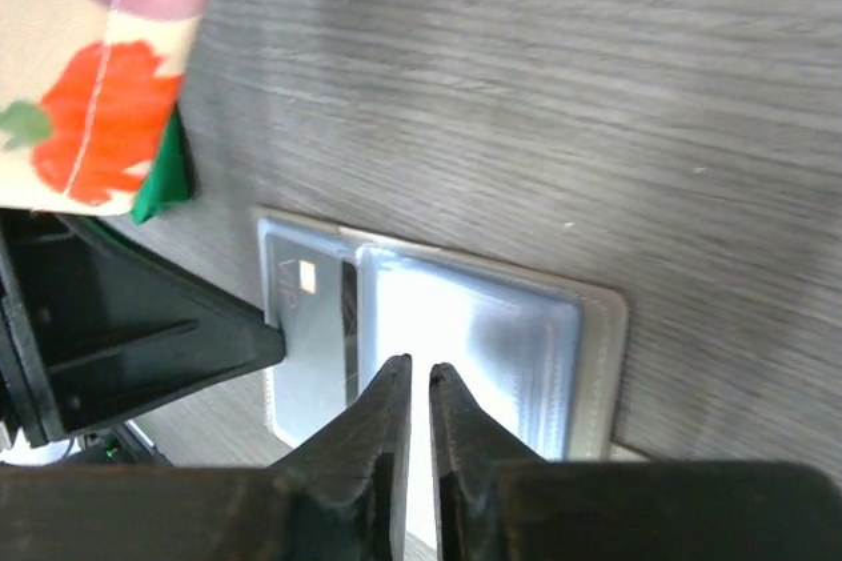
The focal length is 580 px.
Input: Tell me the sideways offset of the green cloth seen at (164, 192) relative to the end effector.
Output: 11.5 centimeters to the left
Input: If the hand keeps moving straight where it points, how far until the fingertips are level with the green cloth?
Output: 12.0 centimeters
